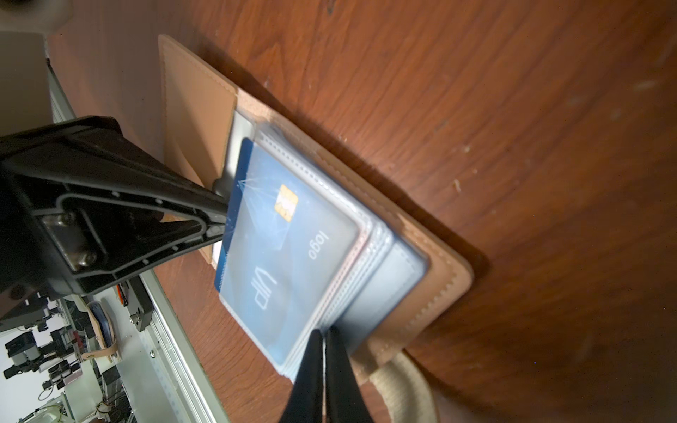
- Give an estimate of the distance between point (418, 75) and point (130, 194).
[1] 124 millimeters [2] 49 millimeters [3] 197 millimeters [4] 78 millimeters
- 1
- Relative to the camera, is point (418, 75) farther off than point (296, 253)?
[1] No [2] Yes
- 1
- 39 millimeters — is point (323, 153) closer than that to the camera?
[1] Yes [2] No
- 2
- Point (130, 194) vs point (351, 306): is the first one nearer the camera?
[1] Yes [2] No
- 2
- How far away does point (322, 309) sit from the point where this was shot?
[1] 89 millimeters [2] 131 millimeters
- 1
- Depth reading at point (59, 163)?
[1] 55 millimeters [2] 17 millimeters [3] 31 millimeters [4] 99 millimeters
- 4
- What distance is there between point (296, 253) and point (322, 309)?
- 22 millimeters.
